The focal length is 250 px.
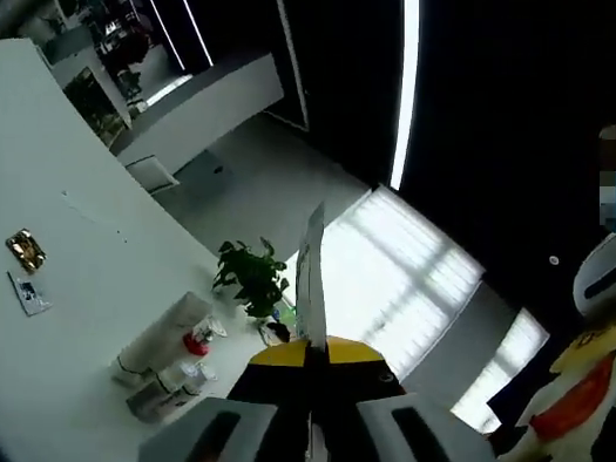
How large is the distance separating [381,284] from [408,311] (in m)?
0.423

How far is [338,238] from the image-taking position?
2856mm

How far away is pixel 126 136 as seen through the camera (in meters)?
2.162

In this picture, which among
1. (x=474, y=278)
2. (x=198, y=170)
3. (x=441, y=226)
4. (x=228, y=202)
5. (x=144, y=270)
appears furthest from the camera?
(x=198, y=170)

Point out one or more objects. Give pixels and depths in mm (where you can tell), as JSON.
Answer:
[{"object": "gold packet", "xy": [25, 249]}, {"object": "tube", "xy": [158, 337], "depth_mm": 231}, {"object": "table", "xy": [0, 178]}, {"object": "small flat sachet", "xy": [31, 293]}, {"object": "bottles", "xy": [164, 388], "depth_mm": 206}, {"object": "potted plant", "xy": [252, 279], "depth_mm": 1006}]

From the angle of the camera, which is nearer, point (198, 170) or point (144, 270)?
point (144, 270)

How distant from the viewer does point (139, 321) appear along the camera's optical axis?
0.372 m

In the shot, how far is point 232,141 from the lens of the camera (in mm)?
3662

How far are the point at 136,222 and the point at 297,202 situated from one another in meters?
2.442

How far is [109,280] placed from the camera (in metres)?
0.360

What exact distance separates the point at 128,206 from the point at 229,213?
2394mm

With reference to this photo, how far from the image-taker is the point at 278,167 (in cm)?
334.7

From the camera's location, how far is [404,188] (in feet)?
9.733

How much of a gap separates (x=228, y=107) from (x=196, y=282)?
255.2 centimetres

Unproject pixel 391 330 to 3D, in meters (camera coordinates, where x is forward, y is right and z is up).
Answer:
(2.314, 0.852, -1.025)

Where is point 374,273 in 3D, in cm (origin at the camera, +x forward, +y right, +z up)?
(261.3, 72.7, -46.8)

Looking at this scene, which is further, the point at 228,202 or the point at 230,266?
the point at 228,202

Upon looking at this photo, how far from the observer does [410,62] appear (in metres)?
1.378
